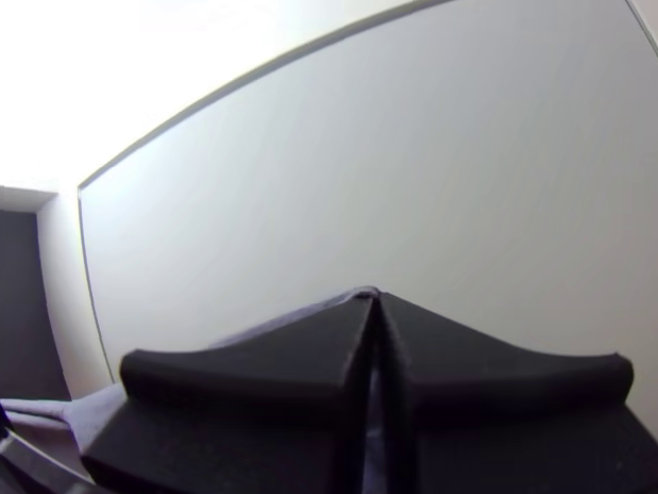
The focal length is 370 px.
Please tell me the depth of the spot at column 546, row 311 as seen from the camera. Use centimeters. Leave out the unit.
60.7
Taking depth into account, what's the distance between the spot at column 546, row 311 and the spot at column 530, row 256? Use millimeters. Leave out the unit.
116
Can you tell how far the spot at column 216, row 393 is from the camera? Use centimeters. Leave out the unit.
4.1
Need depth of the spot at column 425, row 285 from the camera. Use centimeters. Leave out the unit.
69.7
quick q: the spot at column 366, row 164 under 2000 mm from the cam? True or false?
True.
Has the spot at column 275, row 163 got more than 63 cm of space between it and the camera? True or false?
True.
